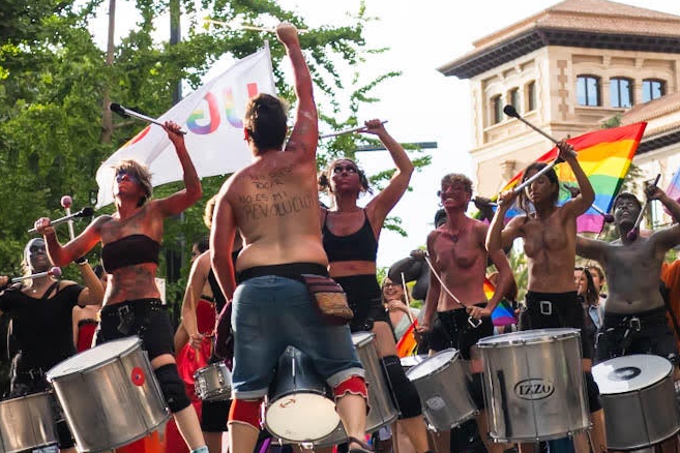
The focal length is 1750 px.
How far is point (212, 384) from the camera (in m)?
11.438
